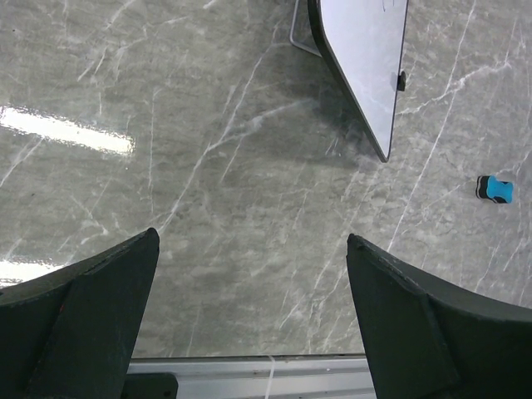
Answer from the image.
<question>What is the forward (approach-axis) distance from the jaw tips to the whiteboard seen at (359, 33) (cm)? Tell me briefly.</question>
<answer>Close to 16.7 centimeters.</answer>
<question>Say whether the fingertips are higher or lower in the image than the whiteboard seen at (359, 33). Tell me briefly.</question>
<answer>In the image, the fingertips appear lower than the whiteboard seen at (359, 33).</answer>
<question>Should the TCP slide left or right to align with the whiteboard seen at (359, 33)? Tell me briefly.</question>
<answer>Right, as far as I can tell.</answer>
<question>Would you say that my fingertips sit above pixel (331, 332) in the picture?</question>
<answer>Yes.</answer>
